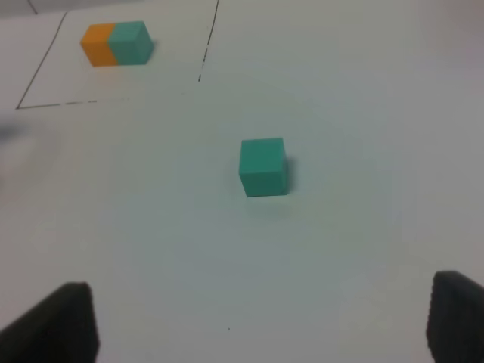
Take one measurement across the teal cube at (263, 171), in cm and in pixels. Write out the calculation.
Actual size ≈ 5.3 cm
Edge pixels: (262, 139), (265, 196)
Size in pixels = √((265 - 262)² + (196 - 139)²) = 57 px
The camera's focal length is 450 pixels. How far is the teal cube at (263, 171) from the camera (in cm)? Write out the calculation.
Depth = focal length × actual size / size in pixels = 450 × 5.3 / 57 = 41.8 cm
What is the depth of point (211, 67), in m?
0.578
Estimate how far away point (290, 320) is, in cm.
35.1
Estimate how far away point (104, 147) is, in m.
0.516
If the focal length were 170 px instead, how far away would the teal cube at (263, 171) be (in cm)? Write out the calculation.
Depth = focal length × actual size / size in pixels = 170 × 5.3 / 57 = 15.8 cm
